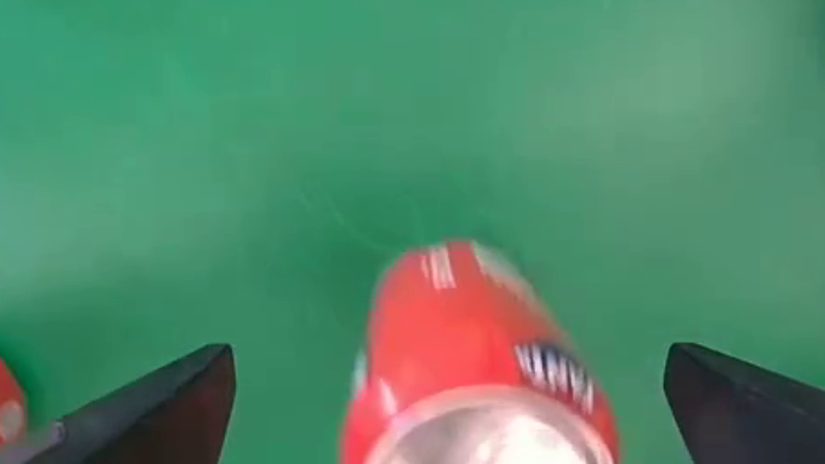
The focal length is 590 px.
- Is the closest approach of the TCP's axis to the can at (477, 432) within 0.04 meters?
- yes
